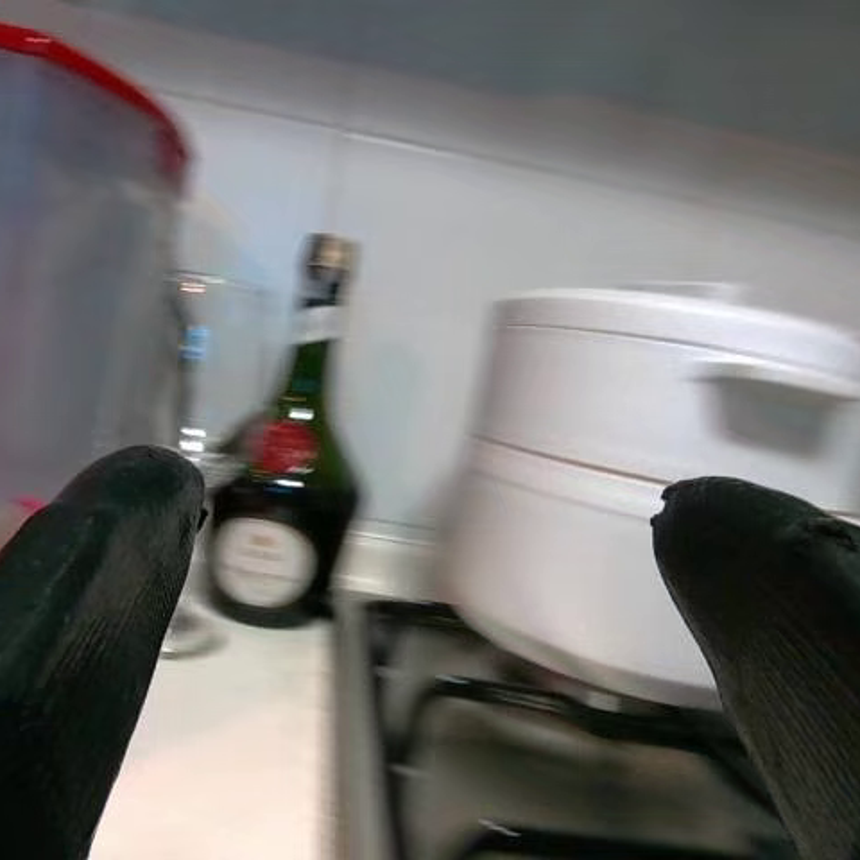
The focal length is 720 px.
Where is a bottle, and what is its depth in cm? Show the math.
Location: (283, 515)
Opposite edges: (253, 624), (352, 245)
Size in pixels = √((352 - 253)² + (624 - 245)²) = 392 px
True size ≈ 24.8 cm
Depth = focal length × true size / size in pixels = 720 × 24.8 / 392 = 45.6 cm
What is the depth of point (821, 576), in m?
0.069
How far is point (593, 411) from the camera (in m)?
0.314
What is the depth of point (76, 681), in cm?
6.3
